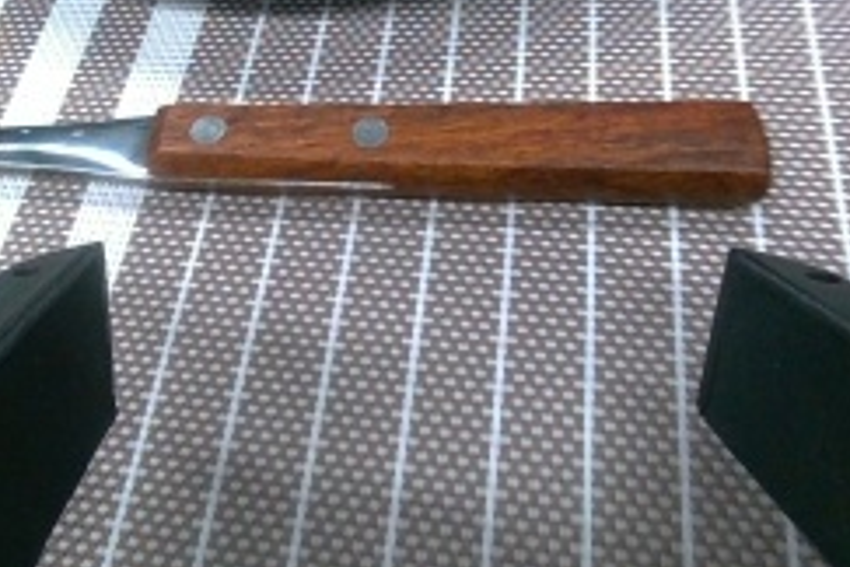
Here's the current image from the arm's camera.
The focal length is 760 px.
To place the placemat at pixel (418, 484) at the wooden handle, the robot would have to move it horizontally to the right in the image.
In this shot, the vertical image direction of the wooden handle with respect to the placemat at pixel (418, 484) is up.
